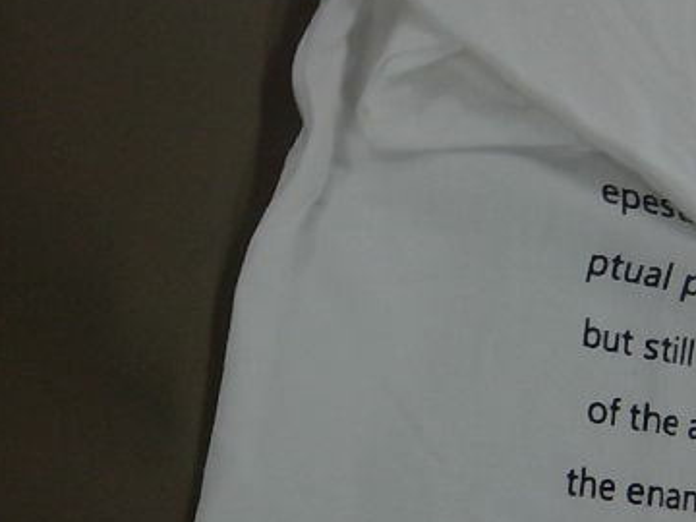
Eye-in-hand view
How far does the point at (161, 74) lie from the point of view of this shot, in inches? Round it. Roughly 9 inches.
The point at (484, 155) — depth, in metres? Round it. About 0.27 metres.
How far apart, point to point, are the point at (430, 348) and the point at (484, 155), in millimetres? Roughly 59 millimetres.
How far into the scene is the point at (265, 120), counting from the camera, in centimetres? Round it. The camera is 24 centimetres from the point at (265, 120).
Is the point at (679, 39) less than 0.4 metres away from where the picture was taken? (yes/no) yes
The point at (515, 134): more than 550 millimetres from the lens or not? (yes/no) no
